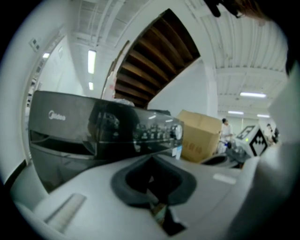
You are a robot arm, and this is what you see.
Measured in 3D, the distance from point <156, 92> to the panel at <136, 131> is 6.7 ft.
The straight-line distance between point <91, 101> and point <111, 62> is 8.5 ft.
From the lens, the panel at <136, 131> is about 0.6 ft away.
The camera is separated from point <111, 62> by 5.4 ft.
